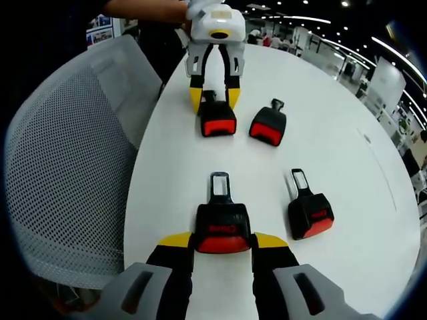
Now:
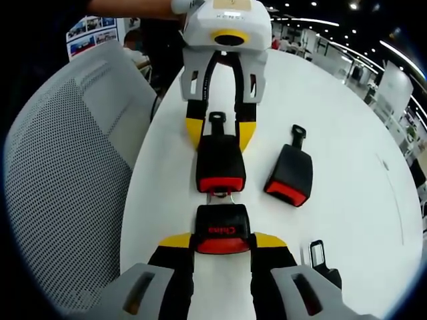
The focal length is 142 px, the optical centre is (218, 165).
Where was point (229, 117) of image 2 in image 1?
[218, 92]
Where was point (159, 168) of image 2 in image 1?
[167, 125]
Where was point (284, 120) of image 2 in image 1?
[266, 96]
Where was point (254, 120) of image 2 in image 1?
[238, 87]
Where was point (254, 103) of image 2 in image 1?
[238, 76]
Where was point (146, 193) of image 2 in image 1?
[157, 141]
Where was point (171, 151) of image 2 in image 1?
[177, 115]
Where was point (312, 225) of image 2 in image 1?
[293, 162]
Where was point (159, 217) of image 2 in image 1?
[168, 154]
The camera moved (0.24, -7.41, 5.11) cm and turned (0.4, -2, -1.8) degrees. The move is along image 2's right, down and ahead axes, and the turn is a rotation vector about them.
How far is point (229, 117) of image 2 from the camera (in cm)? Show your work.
Match in image 1: (218, 92)
Lens distortion: too large to triangulate
Depth ≈ 24.2 cm
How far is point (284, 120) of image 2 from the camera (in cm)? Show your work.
Match in image 1: (266, 96)
Lens distortion: too large to triangulate
Depth ≈ 24.7 cm
